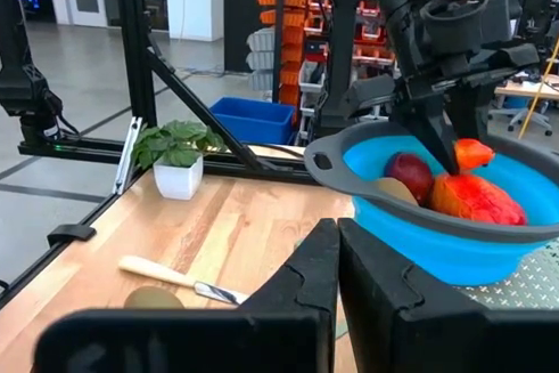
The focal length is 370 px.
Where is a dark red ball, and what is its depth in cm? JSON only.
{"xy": [411, 173], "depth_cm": 35.2}
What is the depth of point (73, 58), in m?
4.621
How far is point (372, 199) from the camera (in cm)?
24.3
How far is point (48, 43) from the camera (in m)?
5.205
